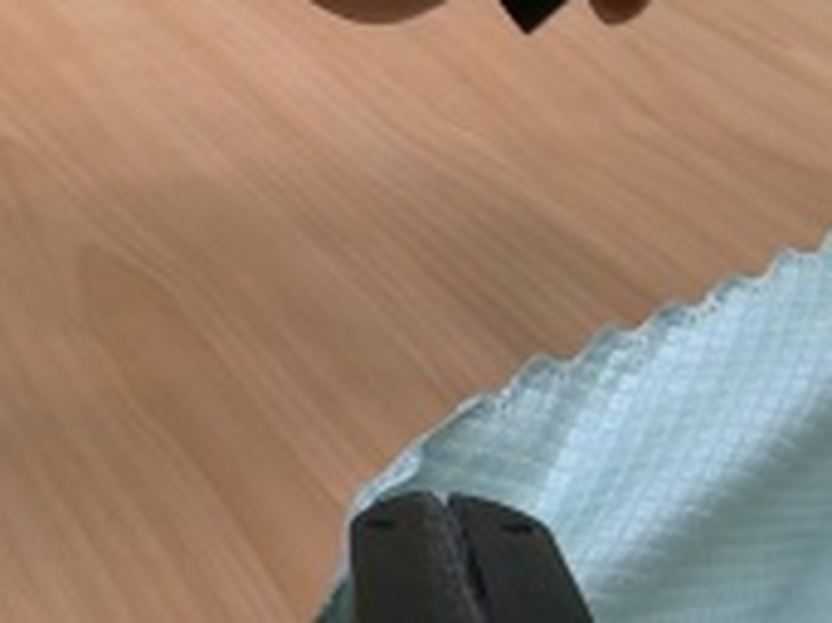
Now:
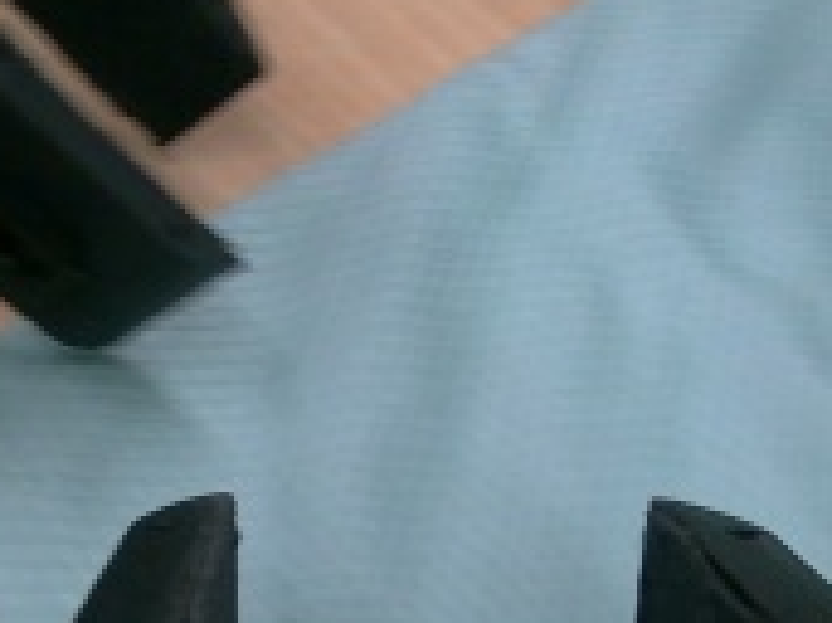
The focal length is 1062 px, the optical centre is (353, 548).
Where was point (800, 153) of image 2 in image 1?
out of view
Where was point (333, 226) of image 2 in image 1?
out of view
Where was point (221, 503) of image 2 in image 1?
on the gripper
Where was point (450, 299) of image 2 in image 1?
out of view
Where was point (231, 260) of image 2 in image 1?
moved
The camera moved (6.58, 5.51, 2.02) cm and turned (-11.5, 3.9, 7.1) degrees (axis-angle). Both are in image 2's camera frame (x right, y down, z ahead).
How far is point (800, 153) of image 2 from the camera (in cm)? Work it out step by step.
In image 1: out of view, so can't triangulate
Depth by eye ~ 18.6 cm
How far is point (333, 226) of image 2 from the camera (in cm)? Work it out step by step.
In image 1: out of view, so can't triangulate
Depth by eye ~ 16.7 cm
